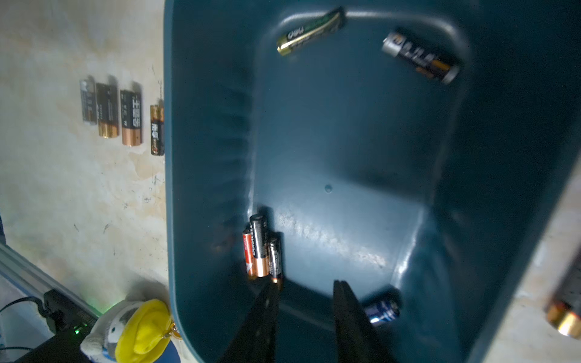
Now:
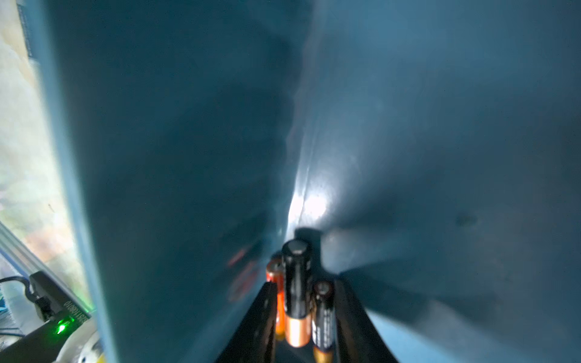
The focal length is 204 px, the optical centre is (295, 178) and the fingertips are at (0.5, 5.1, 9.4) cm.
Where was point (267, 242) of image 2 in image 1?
[240, 217]
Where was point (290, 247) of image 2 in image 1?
[254, 216]
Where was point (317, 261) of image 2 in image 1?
[269, 224]
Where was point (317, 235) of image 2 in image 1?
[266, 209]
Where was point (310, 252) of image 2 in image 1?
[265, 218]
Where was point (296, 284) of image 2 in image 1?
[258, 235]
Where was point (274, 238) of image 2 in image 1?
[244, 215]
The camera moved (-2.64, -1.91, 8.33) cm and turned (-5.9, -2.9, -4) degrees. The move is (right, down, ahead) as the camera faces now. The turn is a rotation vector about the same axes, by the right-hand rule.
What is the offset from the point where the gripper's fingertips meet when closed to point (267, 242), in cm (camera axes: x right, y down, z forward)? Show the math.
Match in image 1: (240, 217)
Lens distortion: small
Corrected for the turn = (240, 217) rotated by (5.9, 2.9, 4) degrees = (250, 192)
Parallax in y = 192 - 242 = -50 px
Pixels from centre = 192 - 178 = 14 px
Depth = (focal length * move down - pixels from centre * move ahead) / parallax = (204 * (-1.91) - 14 * 8.33) / (-50) = (-389.64 - 116.62) / (-50) = -506.26 / (-50) = 10.1 cm
Right of the camera: about -1.4 cm
Down from the camera: about 2.9 cm
From the fingertips = (right, down, depth) - fingertips = (-1.4, 2.9, 10.1) - (0.5, 5.1, 9.4) = (-1.9, -2.2, 0.7) cm
Between the fingers? no
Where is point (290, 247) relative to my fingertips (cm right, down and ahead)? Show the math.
Match in image 1: (254, 216)
Lens distortion: small
Corrected for the turn = (254, 216) rotated by (5.9, 2.9, 4) degrees = (263, 192)
Parallax in y = 192 - 247 = -55 px
Pixels from centre = 192 - 178 = 14 px
Depth = (focal length * move down - pixels from centre * move ahead) / parallax = (204 * (-1.91) - 14 * 8.33) / (-55) = (-389.64 - 116.62) / (-55) = -506.26 / (-55) = 9.2 cm
Right of the camera: about -0.2 cm
Down from the camera: about 2.9 cm
From the fingertips = (right, down, depth) - fingertips = (-0.2, 2.9, 9.2) - (0.5, 5.1, 9.4) = (-0.7, -2.2, -0.2) cm
Between the fingers? no
